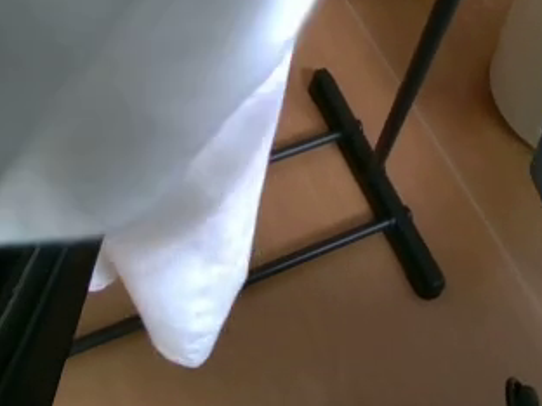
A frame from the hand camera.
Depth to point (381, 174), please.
~84.4 cm
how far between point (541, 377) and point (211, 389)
~44.0 cm
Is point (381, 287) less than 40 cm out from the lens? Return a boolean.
False
